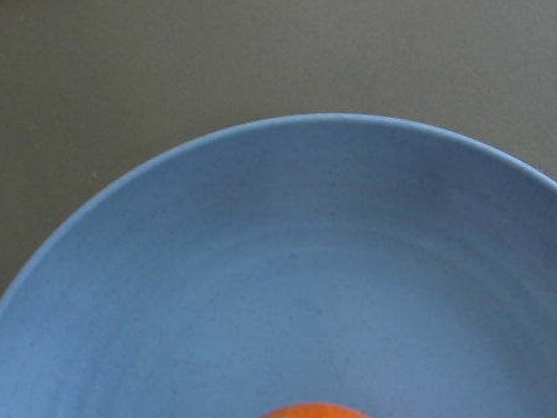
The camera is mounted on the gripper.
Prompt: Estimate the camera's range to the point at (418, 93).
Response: 20.4 cm

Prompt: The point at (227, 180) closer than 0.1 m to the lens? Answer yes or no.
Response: no

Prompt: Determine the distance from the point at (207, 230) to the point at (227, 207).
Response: 1.0 cm

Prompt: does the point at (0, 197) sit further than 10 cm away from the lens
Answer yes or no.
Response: yes

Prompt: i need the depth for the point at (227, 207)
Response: 18.0 cm

